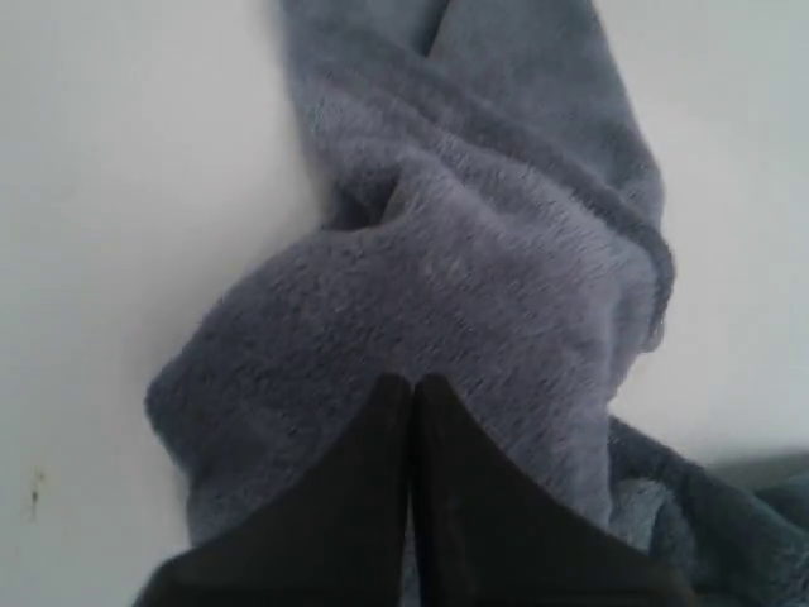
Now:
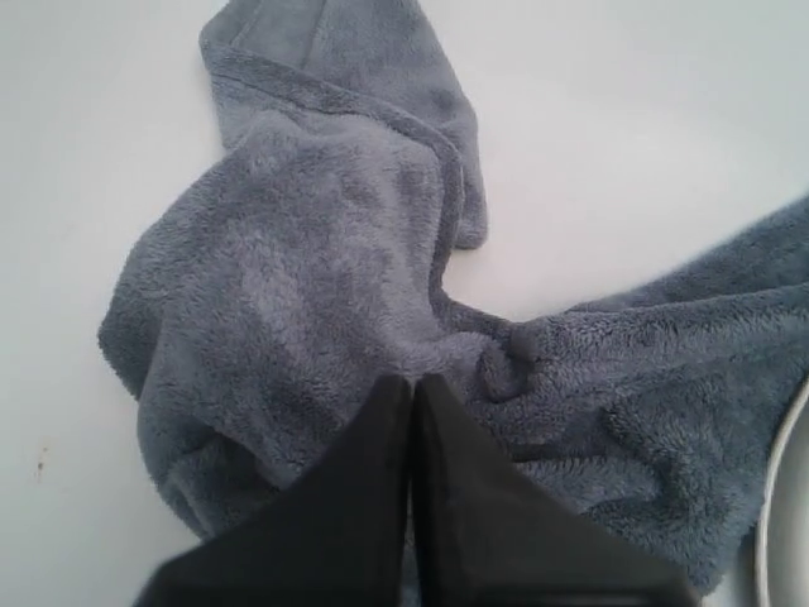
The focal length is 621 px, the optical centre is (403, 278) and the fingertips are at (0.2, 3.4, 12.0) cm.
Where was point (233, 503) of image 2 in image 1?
out of view
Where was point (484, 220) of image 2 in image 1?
[665, 324]
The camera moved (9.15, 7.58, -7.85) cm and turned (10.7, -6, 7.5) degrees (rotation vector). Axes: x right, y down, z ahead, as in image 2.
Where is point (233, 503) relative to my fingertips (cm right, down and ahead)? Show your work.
Same point in image 1: out of view, so can't triangulate
Depth by eye ≈ 26.3 cm
Right of the camera = (x - centre x) × depth / focal length = (233 - 403) × 26.3 / 621 = -7.2 cm
Down from the camera = (y - centre y) × depth / focal length = (503 - 278) × 26.3 / 621 = 9.5 cm
From the fingertips = (right, down, depth) - fingertips = (-7.2, 9.5, 26.3) - (0.2, 3.4, 12.0) = (-7.4, 6.1, 14.3) cm
Would the fingertips close on that exact spot? no
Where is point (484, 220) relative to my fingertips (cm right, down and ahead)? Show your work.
Same point in image 1: (665, 324)
Lens distortion: small
Corrected for the turn = (665, 324) rotated by (-10.7, 6, -7.5) degrees = (766, 407)
Parallax in x = 766 - 484 = 282 px
Pixels from centre = 766 - 403 = 363 px
Depth = (focal length × move right - pixels from centre × move ahead) / parallax = (621 × 9.15 - 363 × (-7.85)) / 282 = (5682.15 - (-2849.55)) / 282 = 8531.7 / 282 = 30.3 cm
Right of the camera = (x - centre x) × depth / focal length = (484 - 403) × 30.3 / 621 = 4.0 cm
Down from the camera = (y - centre y) × depth / focal length = (220 - 278) × 30.3 / 621 = -2.8 cm
From the fingertips = (right, down, depth) - fingertips = (4.0, -2.8, 30.3) - (0.2, 3.4, 12.0) = (3.8, -6.2, 18.3) cm
Would the fingertips close on that exact spot? no
